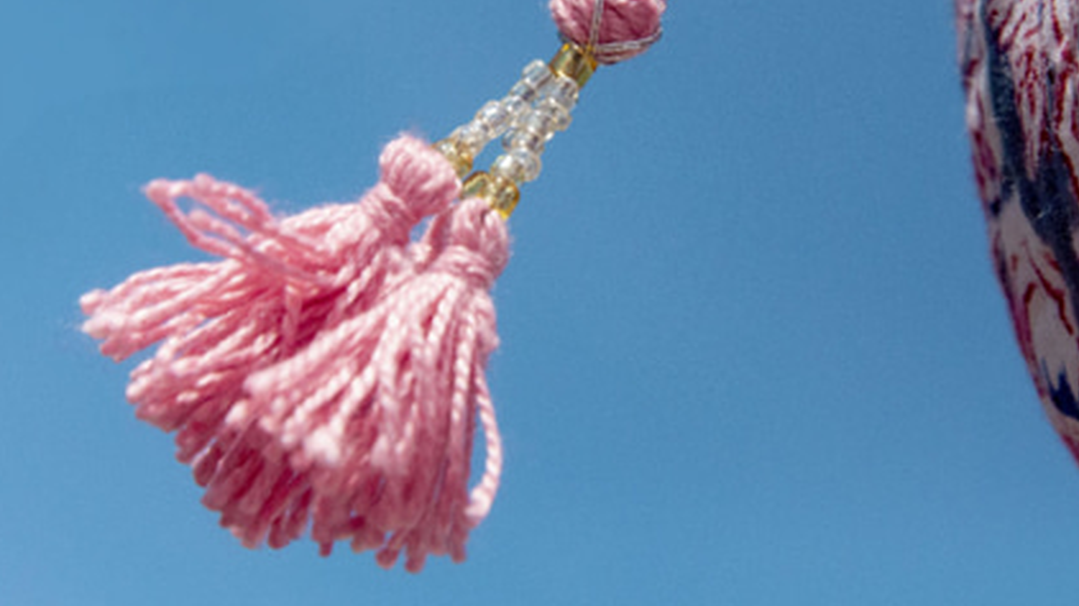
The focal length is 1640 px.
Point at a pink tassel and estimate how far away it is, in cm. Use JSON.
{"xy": [256, 318], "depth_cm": 14.8}
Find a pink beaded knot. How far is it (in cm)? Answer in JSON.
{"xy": [607, 8], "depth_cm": 16.9}
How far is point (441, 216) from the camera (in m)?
0.158
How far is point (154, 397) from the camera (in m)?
0.141
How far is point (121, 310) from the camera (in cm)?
14.5
